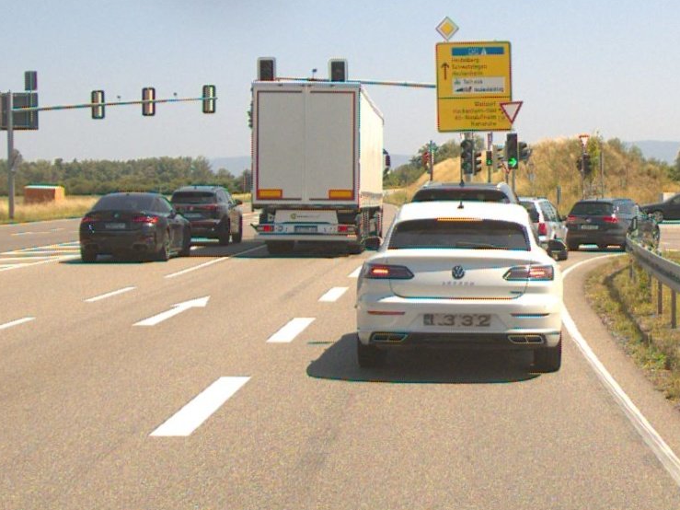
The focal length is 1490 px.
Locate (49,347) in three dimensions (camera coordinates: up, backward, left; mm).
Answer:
(-881, -15286, 2898)

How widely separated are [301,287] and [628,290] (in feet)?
17.6

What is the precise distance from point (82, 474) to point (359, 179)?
2691cm

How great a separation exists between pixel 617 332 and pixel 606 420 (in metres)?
7.15

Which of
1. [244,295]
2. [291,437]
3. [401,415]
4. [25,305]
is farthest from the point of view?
[244,295]

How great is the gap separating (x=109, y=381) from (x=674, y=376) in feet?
15.4

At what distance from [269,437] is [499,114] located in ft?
142

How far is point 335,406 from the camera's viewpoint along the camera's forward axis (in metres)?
10.9

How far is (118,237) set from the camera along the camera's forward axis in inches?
1266

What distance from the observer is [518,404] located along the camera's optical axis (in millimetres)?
10896

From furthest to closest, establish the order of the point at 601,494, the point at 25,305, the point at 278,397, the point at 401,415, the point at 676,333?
1. the point at 25,305
2. the point at 676,333
3. the point at 278,397
4. the point at 401,415
5. the point at 601,494

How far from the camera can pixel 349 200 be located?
1384 inches

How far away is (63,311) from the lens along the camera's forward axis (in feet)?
64.3

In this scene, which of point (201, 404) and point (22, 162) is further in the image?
point (22, 162)

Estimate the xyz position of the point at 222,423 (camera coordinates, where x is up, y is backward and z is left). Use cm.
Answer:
(-108, -1023, 79)

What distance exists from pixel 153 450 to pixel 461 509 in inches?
97.4

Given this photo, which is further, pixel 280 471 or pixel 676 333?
pixel 676 333

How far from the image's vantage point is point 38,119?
75.7 metres

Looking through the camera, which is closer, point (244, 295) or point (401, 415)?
point (401, 415)

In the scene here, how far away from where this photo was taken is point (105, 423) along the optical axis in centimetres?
1017

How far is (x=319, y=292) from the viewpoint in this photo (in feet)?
76.5

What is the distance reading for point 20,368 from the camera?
13.3m

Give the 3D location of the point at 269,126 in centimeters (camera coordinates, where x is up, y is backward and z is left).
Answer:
(289, -3522, 165)
